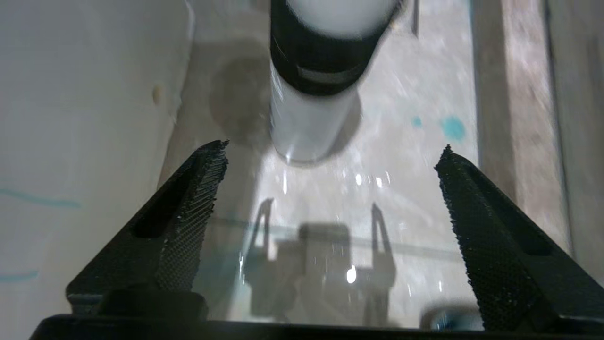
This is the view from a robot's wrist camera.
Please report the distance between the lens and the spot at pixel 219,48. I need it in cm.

Its depth is about 31.7 centimeters.

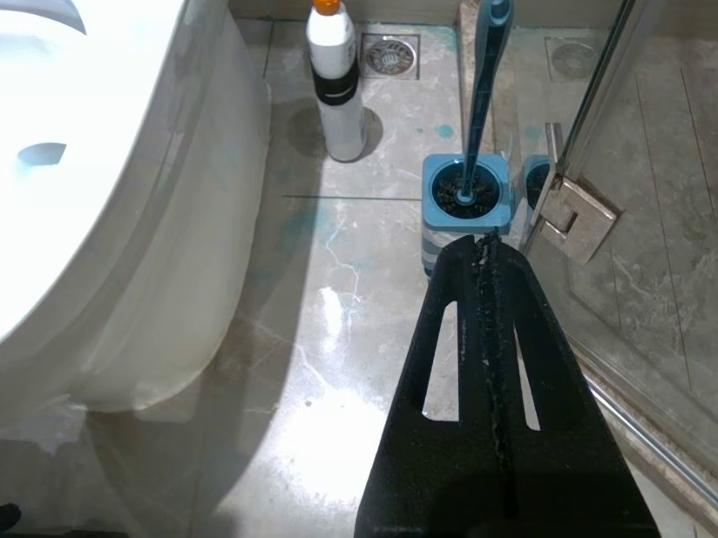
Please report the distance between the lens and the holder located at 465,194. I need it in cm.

Its depth is about 61.7 centimeters.

